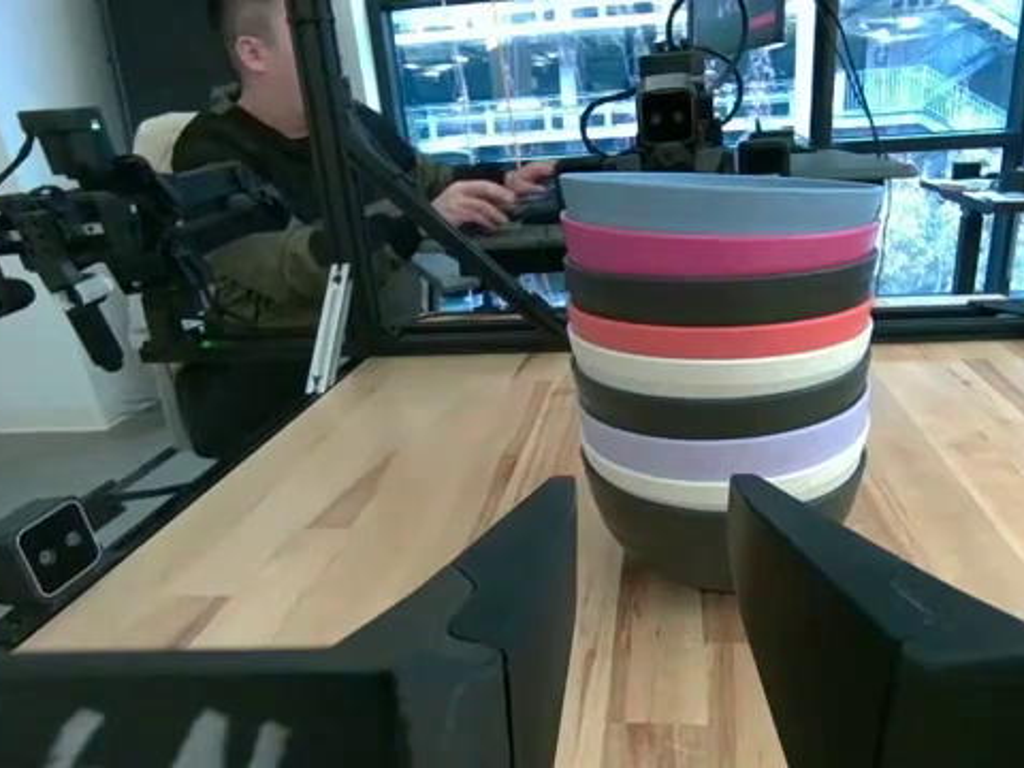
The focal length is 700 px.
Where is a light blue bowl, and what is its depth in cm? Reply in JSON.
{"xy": [679, 203], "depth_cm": 26.9}
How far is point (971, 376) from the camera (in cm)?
64.0
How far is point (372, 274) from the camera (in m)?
0.770
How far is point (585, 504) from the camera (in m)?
0.469
